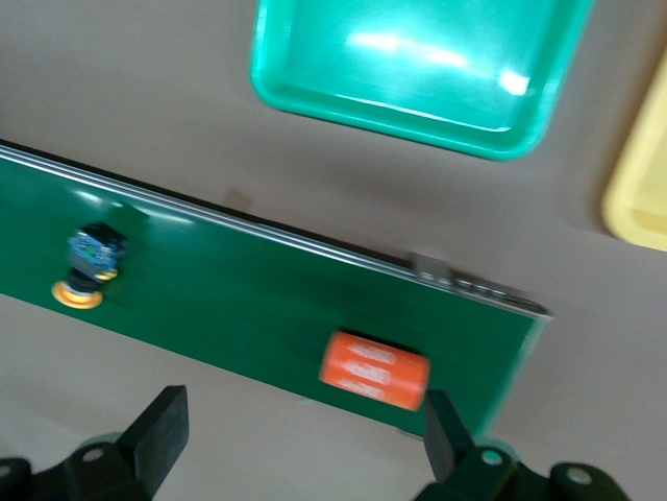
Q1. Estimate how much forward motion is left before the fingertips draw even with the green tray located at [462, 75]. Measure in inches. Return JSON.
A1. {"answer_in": 7.8}

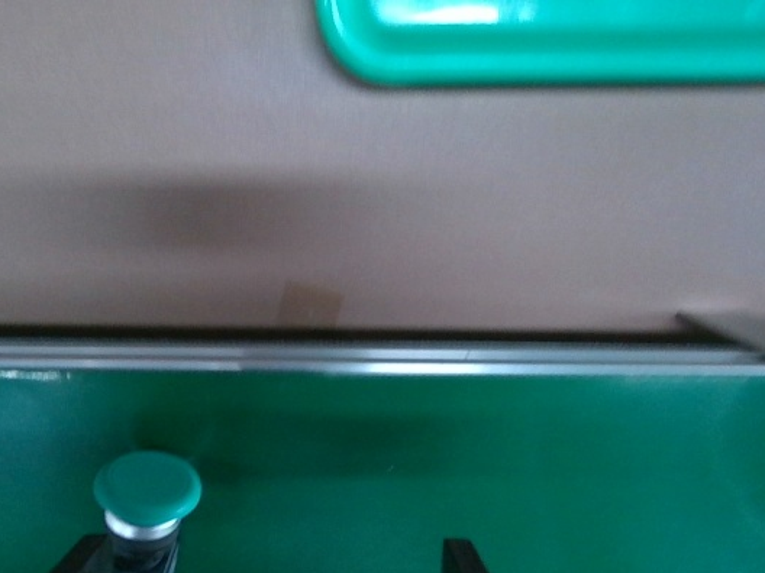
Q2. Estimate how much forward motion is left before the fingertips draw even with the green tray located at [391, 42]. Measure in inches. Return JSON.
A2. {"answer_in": 3.1}

